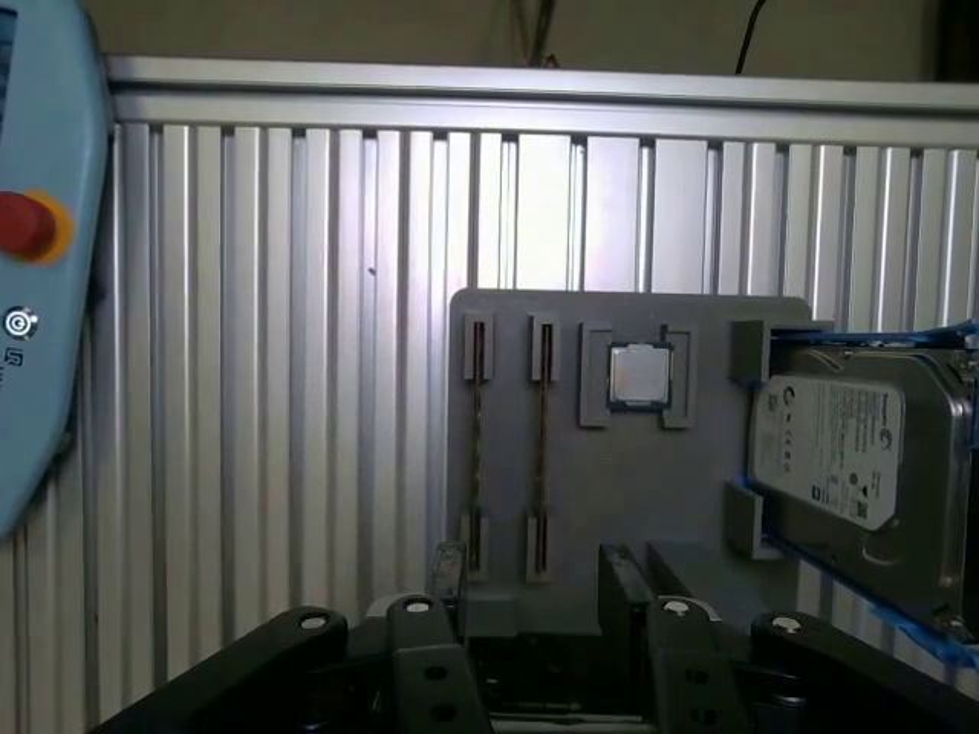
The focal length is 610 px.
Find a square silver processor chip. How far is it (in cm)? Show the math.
Location: (638, 375)
Edges: (640, 344), (640, 407)
Span in the image = 407 - 344 = 63 px
True span ≈ 3.5 cm
Depth = focal length · true span / span in the image = 610 · 3.5 / 63 = 33.9 cm
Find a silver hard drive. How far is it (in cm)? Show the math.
Location: (855, 457)
Edges: (861, 348), (864, 593)
Span in the image = √((864 - 861)² + (593 - 348)²) = 245 px
True span ≈ 10.1 cm
Depth = focal length · true span / span in the image = 610 · 10.1 / 245 = 25.1 cm
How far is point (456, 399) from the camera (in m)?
0.342
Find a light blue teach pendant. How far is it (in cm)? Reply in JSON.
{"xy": [40, 308], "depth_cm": 30.9}
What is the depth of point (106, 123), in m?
0.315
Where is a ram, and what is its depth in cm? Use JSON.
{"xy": [476, 445], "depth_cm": 34.2}
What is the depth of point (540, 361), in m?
0.330
